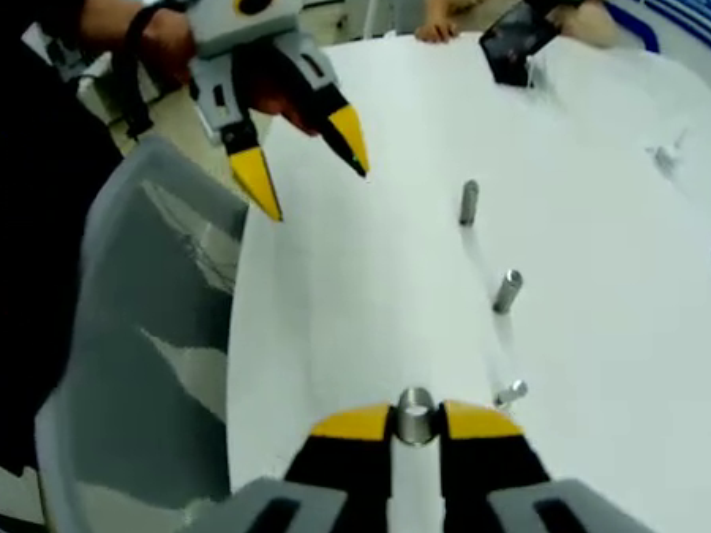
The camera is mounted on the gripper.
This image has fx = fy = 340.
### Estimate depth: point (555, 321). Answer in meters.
0.256 m

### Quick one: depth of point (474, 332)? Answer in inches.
10.6 in

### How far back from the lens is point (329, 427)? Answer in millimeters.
88 mm

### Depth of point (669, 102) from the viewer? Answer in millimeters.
396 mm

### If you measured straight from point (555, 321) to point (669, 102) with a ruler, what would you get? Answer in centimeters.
63.2 cm

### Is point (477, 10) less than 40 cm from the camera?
No

